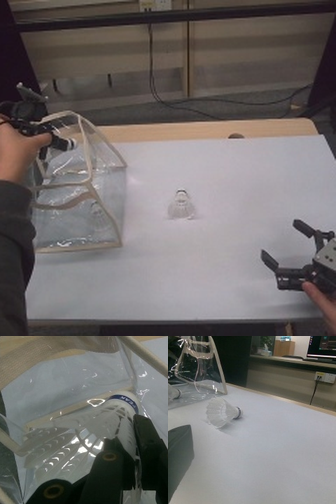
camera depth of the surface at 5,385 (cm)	20.4
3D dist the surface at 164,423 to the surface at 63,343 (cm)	21.1
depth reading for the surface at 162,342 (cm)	33.9
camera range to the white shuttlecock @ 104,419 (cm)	12.1
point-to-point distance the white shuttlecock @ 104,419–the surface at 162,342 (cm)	31.2
